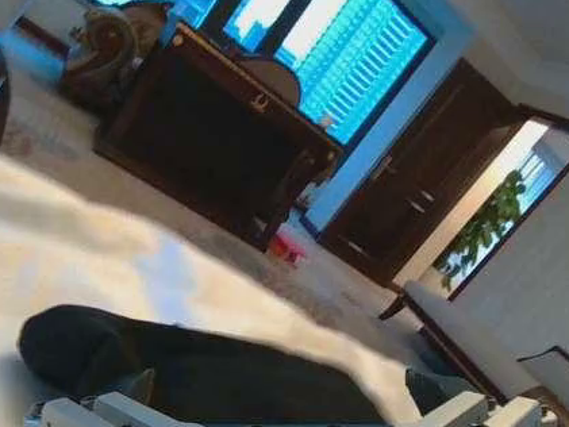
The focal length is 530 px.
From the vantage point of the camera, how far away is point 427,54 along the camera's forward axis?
484.0cm

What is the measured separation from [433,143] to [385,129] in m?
0.428

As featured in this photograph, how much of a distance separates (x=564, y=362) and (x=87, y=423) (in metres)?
3.780

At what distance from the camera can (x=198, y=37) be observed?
2565 mm

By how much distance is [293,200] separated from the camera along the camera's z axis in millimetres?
3315

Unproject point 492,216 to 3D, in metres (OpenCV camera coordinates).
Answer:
(2.055, 0.043, 5.359)

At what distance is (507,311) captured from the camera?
3928 mm

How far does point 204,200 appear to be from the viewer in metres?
3.130

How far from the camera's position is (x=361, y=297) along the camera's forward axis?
13.089 feet

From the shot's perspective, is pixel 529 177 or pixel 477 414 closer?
pixel 477 414

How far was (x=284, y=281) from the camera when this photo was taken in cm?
300.5

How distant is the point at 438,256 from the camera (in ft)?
17.470

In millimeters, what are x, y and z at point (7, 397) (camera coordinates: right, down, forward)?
(-96, 64, 173)

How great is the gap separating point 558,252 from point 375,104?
1.999m

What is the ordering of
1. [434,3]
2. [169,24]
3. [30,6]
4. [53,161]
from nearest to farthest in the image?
[53,161] → [169,24] → [30,6] → [434,3]

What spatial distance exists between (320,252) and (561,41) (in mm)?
2459

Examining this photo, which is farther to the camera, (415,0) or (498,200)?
(498,200)

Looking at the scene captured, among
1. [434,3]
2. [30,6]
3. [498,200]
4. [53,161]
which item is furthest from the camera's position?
[498,200]

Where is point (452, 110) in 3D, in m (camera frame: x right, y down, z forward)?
(1.430, -0.876, 4.696)

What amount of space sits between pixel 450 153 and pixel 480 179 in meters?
0.398

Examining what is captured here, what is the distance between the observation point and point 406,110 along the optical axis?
15.460 feet

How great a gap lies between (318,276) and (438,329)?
2.835 feet

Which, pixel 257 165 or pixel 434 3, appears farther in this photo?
pixel 434 3
